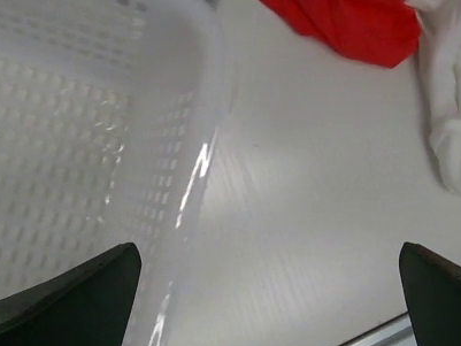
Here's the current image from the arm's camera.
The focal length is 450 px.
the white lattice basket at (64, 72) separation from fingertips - 9.7 inches
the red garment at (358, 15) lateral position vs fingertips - 2.7 inches right
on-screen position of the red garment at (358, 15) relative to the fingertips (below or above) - above
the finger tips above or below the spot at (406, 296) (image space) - above
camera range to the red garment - 14.2 inches
